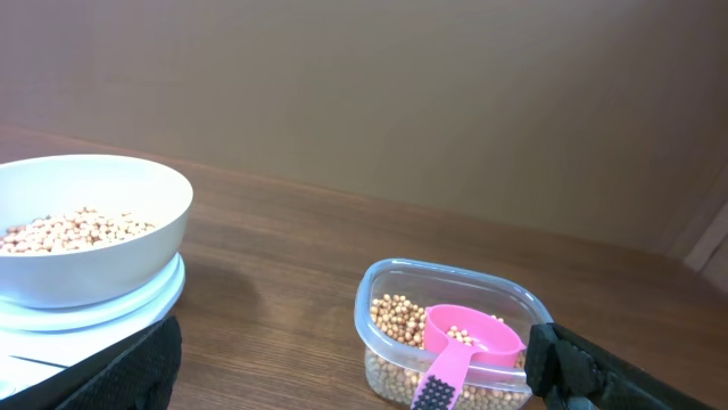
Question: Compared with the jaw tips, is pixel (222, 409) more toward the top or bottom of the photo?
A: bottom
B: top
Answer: A

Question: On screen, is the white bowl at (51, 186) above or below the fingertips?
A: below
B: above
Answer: B

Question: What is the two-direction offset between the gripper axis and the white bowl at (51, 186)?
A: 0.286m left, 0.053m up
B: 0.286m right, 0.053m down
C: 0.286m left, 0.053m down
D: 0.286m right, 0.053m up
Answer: C

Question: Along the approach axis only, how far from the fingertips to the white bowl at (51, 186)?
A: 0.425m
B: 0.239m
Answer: B

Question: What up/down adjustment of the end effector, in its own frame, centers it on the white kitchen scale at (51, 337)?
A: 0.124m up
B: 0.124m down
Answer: B

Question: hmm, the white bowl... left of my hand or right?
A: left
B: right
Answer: A

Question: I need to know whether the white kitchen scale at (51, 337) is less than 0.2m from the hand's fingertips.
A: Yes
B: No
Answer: B

